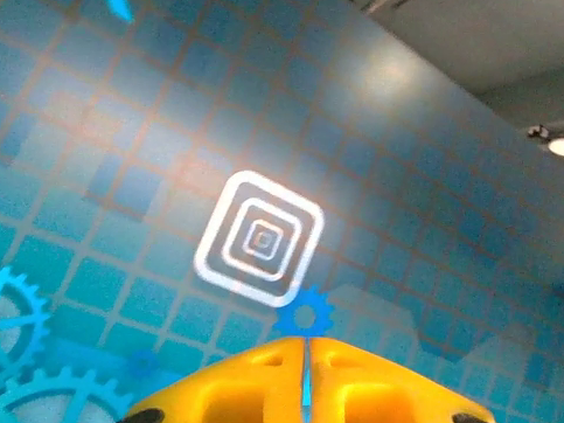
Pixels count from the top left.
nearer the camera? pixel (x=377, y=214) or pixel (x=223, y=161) pixel (x=223, y=161)
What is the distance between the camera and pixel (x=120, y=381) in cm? 32.3 cm
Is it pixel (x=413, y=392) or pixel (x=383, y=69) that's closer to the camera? pixel (x=413, y=392)
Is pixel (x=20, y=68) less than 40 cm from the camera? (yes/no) yes
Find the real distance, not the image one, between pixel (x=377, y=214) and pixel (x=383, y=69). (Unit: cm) 13.3 cm
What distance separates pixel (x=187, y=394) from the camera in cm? 6.9 cm
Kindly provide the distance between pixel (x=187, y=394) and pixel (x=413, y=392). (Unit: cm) 3.4 cm
